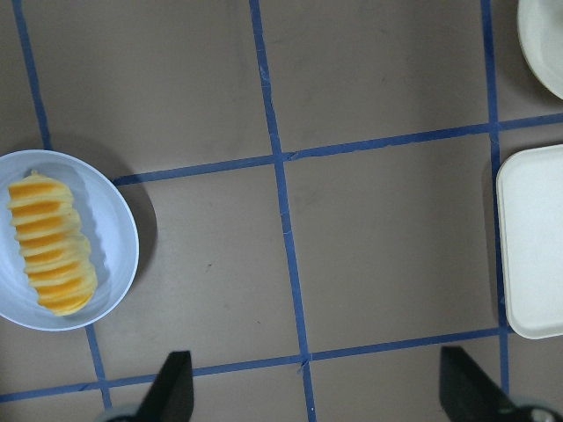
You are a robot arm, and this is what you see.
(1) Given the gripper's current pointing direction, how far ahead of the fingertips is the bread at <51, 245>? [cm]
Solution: 25.9cm.
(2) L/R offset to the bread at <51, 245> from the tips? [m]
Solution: Left: 0.251m.
